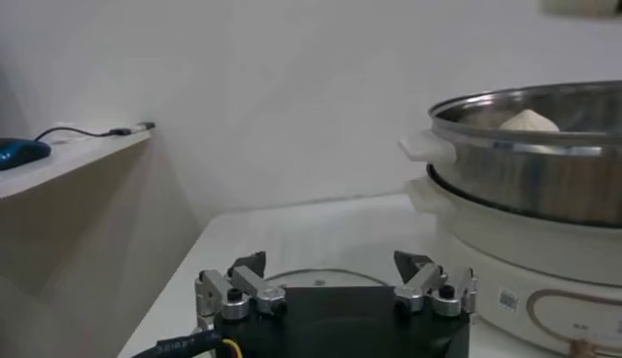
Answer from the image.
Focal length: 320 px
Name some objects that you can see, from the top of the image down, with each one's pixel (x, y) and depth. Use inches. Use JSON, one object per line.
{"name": "black USB cable", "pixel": [144, 125], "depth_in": 25.7}
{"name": "blue computer mouse", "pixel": [14, 153], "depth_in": 17.2}
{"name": "white electric steamer pot", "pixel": [536, 219], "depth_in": 10.3}

